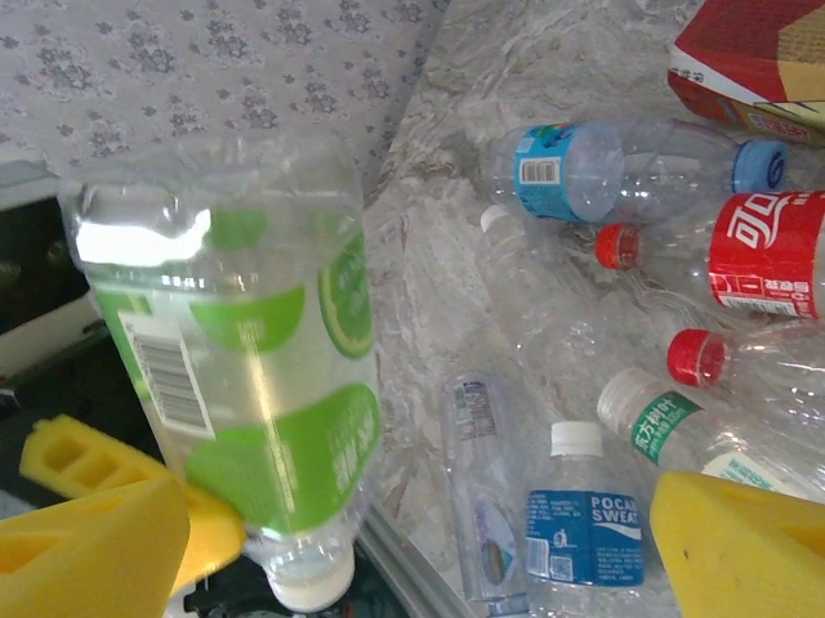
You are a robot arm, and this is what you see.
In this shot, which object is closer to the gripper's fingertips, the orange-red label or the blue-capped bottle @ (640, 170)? The orange-red label
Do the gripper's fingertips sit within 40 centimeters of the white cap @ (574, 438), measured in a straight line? Yes
